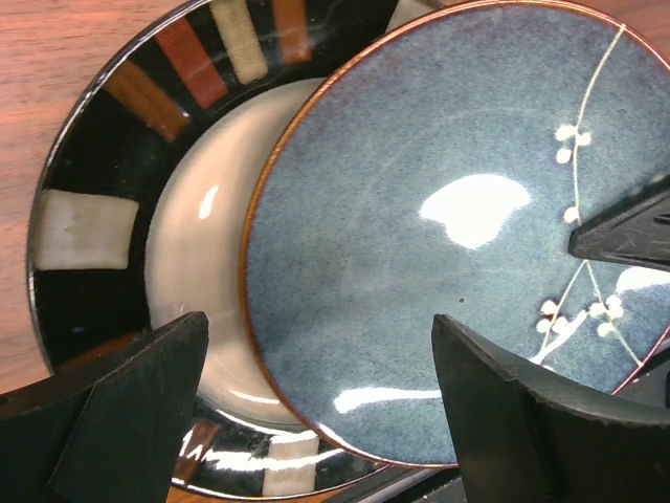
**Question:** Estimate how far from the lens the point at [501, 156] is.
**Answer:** 17.6 centimetres

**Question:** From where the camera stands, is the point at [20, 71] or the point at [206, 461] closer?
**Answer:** The point at [20, 71]

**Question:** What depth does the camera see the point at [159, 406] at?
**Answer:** 10.7 centimetres

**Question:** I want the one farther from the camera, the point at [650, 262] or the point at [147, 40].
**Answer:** The point at [650, 262]

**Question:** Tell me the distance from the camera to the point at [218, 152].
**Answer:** 14.7 centimetres

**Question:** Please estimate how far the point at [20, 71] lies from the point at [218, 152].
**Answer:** 6.5 centimetres

